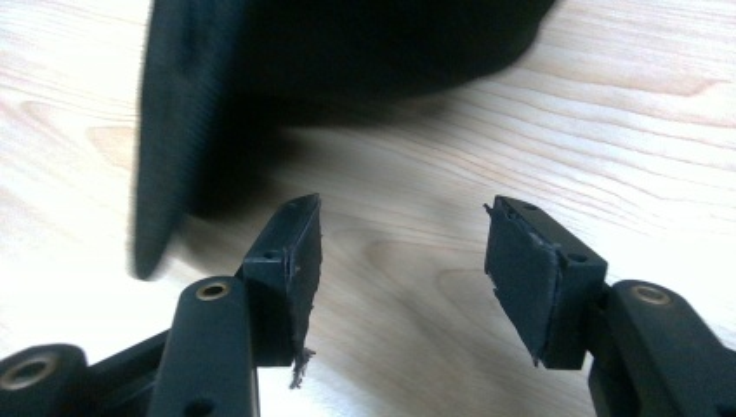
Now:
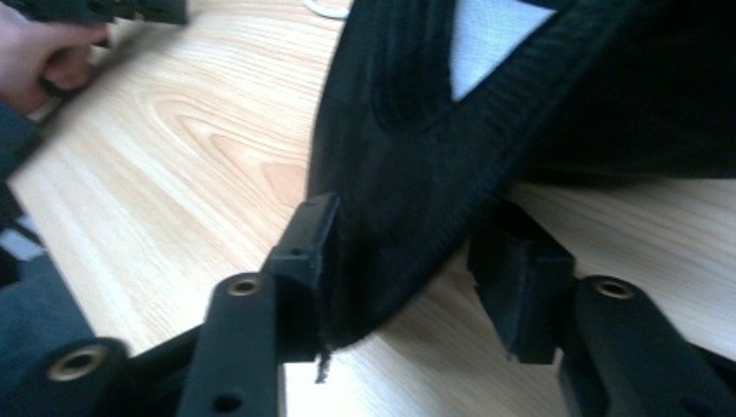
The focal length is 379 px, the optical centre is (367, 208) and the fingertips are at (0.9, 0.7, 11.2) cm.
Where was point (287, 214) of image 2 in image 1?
[116, 174]
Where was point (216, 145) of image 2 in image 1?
[30, 112]
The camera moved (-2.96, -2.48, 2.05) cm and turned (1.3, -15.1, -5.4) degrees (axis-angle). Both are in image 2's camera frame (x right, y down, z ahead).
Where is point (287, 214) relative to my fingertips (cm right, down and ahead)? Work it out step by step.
Same point in image 1: (116, 174)
Lens distortion: small
Corrected for the turn = (116, 174) rotated by (-1.3, 15.1, 5.4) degrees = (244, 170)
Shift in y = 170 - 214 = -44 px
Pixels from centre = 170 - 208 = -38 px
Depth = (focal length · move down - pixels from centre · move ahead) / shift = (379 · (-2.48) - (-38) · 2.05) / (-44) = (-939.92 - (-77.9)) / (-44) = -862.02 / (-44) = 19.6 cm
Right of the camera = (x - centre x) · depth / focal length = (287 - 367) · 19.6 / 379 = -4.1 cm
Down from the camera = (y - centre y) · depth / focal length = (214 - 208) · 19.6 / 379 = 0.3 cm
Offset = (right, down, depth) - fingertips = (-4.1, 0.3, 19.6) - (0.9, 0.7, 11.2) = (-5.0, -0.4, 8.4) cm
If I closed now, would that point be between the fingertips? no
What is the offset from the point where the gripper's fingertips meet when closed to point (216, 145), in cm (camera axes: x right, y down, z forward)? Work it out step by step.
Same point in image 1: (30, 112)
Lens distortion: small
Corrected for the turn = (30, 112) rotated by (-1.3, 15.1, 5.4) degrees = (187, 114)
Shift in y = 114 - 145 = -31 px
Pixels from centre = 114 - 208 = -94 px
Depth = (focal length · move down - pixels from centre · move ahead) / shift = (379 · (-2.48) - (-94) · 2.05) / (-31) = (-939.92 - (-192.7)) / (-31) = -747.22 / (-31) = 24.1 cm
Right of the camera = (x - centre x) · depth / focal length = (216 - 367) · 24.1 / 379 = -9.6 cm
Down from the camera = (y - centre y) · depth / focal length = (145 - 208) · 24.1 / 379 = -4.0 cm
Offset = (right, down, depth) - fingertips = (-9.6, -4.0, 24.1) - (0.9, 0.7, 11.2) = (-10.5, -4.7, 12.9) cm
If I closed now, would that point be between the fingertips? no
